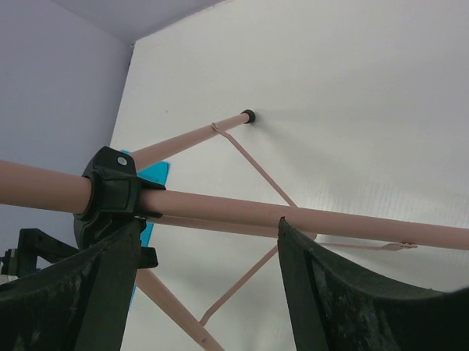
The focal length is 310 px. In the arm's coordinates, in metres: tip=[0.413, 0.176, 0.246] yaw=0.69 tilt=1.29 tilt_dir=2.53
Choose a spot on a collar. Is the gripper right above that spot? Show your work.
Collar: at (114, 188)
Going straight down, the gripper lands at: (245, 235)
Gap right in the picture ~ -0.030 m
Gap up in the picture ~ 0.020 m
Picture right, in the arm's axes = (cos(yaw), sin(yaw)) = (cos(0.69), sin(0.69)) = (0.771, 0.637)
Picture up, in the arm's axes = (-sin(yaw), cos(yaw)) = (-0.637, 0.771)
Move = gap right * picture right + gap up * picture up = -0.030 * (0.771, 0.637) + 0.020 * (-0.637, 0.771) = (-0.036, -0.004) m
New position = tip + move = (0.413, 0.176) + (-0.036, -0.004) = (0.377, 0.172) m
Distance to move = sqrt((-0.036)**2 + (-0.004)**2) = 0.036 m
Lined up (within 0.02 m)? 0.036 >= 0.02, so no
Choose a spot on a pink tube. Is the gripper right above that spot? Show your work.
Pink tube: at (282, 213)
Going straight down, the gripper lands at: (245, 235)
Gap right in the picture ~ 0.020 m
Gap up in the picture ~ 0.011 m
Picture right, in the arm's axes = (cos(yaw), sin(yaw)) = (cos(0.69), sin(0.69)) = (0.771, 0.637)
Picture up, in the arm's axes = (-sin(yaw), cos(yaw)) = (-0.637, 0.771)
Move = gap right * picture right + gap up * picture up = 0.020 * (0.771, 0.637) + 0.011 * (-0.637, 0.771) = (0.008, 0.021) m
New position = tip + move = (0.413, 0.176) + (0.008, 0.021) = (0.421, 0.197) m
Distance to move = sqrt(0.008**2 + 0.021**2) = 0.022 m
Lined up (within 0.02 m)? 0.022 >= 0.02, so no
